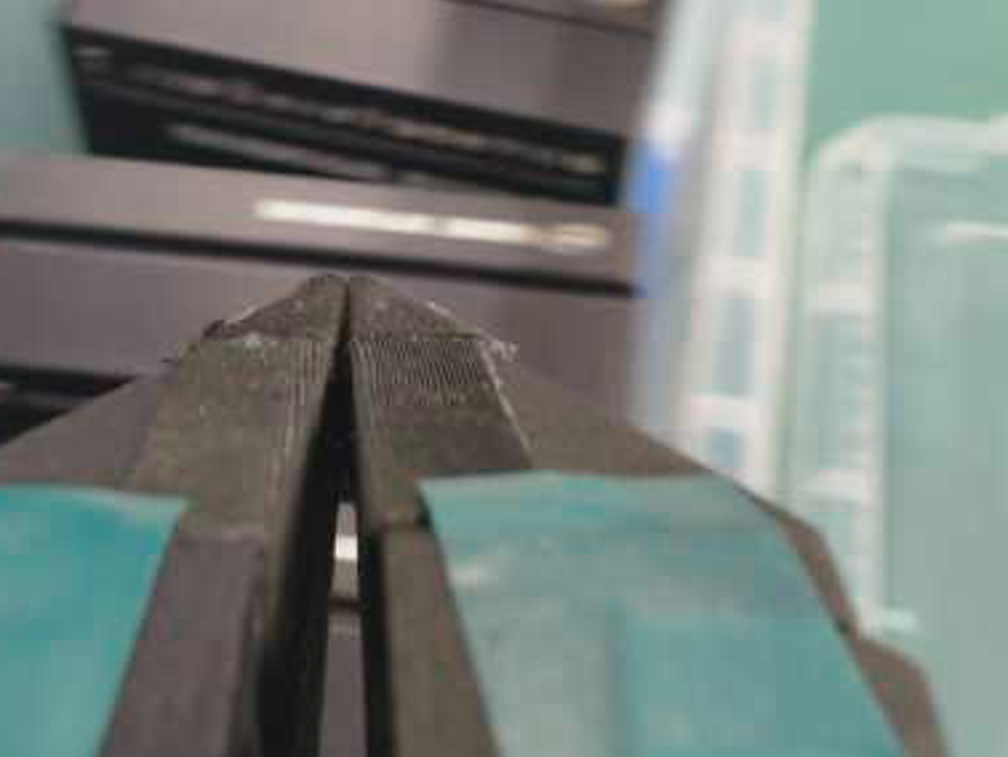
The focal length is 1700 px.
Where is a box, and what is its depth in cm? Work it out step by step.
Location: (246, 35)
Edge pixels: (66, 8), (639, 109)
Apparent size = √((639 - 66)² + (109 - 8)²) = 582 px
Real size ≈ 13.2 cm
Distance from the camera = focal length · real size / apparent size = 1700 · 13.2 / 582 = 38.6 cm
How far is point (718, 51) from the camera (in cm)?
34.9
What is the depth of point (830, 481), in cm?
44.5
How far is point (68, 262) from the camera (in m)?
0.350
